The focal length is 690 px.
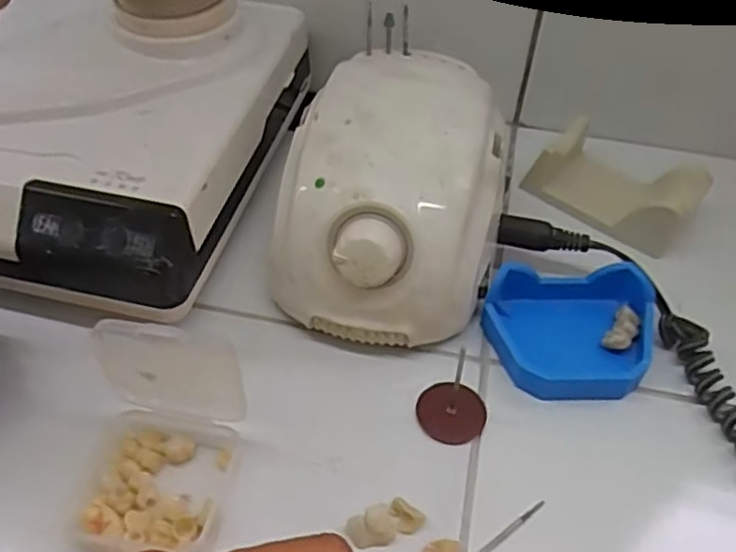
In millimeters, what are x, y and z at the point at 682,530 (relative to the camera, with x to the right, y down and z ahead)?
(131, 106, 288)

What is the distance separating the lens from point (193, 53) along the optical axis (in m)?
0.36

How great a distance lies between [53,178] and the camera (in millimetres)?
310

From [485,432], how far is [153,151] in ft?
0.65

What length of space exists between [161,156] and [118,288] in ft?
0.21

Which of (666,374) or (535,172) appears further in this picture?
(535,172)

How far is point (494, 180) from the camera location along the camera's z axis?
1.068ft

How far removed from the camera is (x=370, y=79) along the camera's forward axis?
1.120 feet

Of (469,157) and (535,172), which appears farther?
(535,172)

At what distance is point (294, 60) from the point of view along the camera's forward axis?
40.6 centimetres

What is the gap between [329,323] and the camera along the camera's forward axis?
0.32 metres

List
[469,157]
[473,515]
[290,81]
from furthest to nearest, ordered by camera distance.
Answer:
[290,81] → [469,157] → [473,515]

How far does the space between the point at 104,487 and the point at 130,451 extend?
0.055 feet

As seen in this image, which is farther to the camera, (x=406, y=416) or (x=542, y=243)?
(x=542, y=243)

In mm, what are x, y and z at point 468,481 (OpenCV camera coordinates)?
(42, 86, 291)

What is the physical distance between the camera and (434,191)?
0.998 ft

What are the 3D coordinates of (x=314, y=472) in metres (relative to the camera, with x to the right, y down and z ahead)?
(-0.023, 0.083, 0.291)

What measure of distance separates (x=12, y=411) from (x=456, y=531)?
0.22 m

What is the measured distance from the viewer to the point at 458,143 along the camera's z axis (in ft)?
1.04

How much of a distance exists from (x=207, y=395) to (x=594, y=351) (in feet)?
0.59

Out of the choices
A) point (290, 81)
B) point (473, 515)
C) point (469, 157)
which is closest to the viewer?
point (473, 515)

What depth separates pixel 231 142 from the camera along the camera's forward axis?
33.9 centimetres
